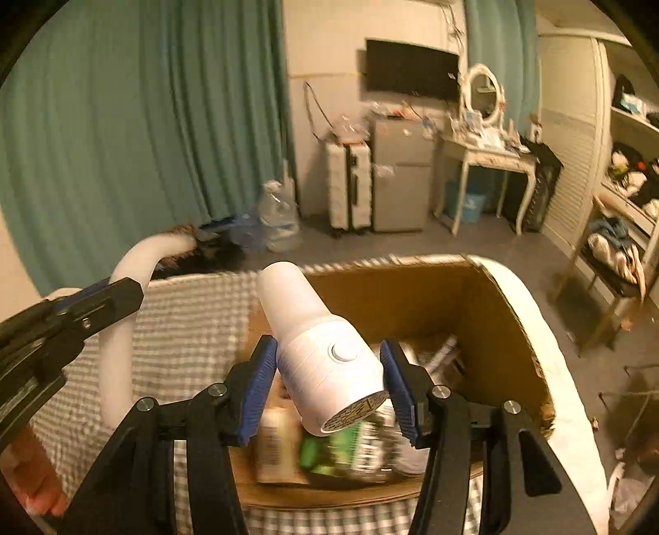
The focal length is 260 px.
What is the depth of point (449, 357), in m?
0.315
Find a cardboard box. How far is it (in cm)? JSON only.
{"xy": [415, 301], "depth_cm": 29.6}
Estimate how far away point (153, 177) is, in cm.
130.5
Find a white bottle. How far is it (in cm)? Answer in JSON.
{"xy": [278, 214], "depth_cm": 146.8}
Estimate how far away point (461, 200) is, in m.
1.540
